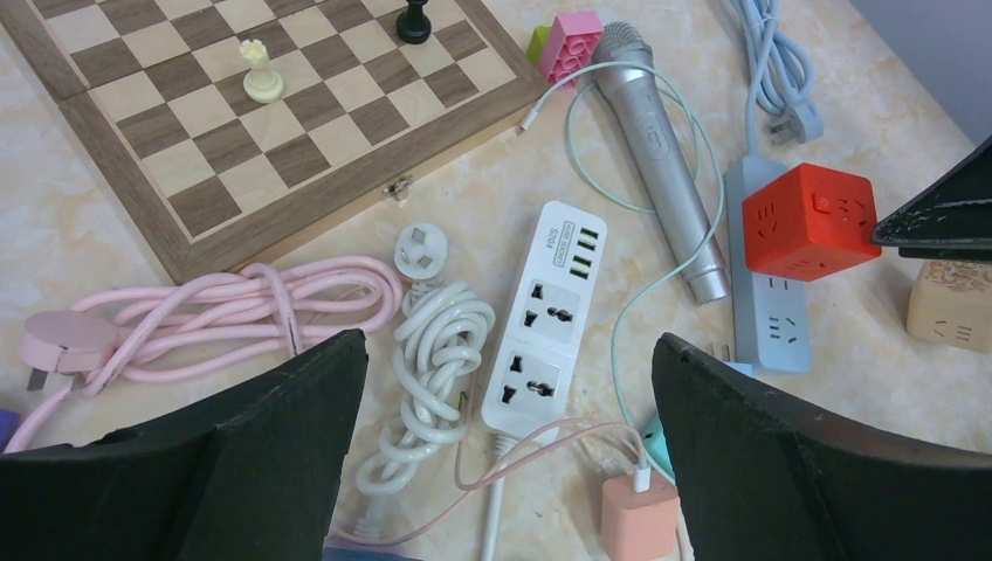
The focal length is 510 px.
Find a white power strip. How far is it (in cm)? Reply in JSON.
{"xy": [528, 386], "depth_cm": 30.7}
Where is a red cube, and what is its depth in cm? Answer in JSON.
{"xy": [811, 219], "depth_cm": 32.1}
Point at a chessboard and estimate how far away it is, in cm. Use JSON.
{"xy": [235, 174], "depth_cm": 31.2}
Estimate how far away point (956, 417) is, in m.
0.405
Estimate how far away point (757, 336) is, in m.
0.358
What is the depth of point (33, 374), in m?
0.246
